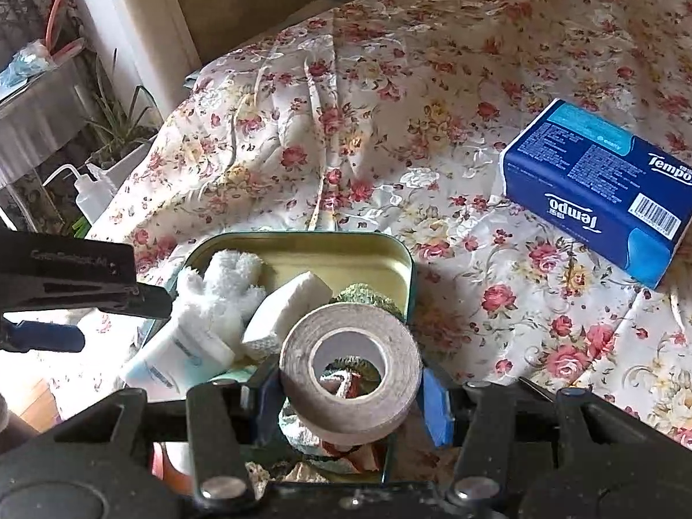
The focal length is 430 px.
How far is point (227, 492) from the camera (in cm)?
5.3
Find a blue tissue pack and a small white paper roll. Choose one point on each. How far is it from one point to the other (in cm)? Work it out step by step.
Blue tissue pack: at (603, 184), depth ≈ 27.4 cm
Small white paper roll: at (337, 331), depth ≈ 13.3 cm
Difference in the image plane ≈ 20.2 cm
Depth difference = 27.4 - 13.3 = 14.1 cm
Total distance = sqrt(difference in the image plane^2 + depth difference^2) = sqrt(20.2^2 + 14.1^2) = 24.6 cm
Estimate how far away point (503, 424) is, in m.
0.074
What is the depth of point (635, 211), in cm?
25.5
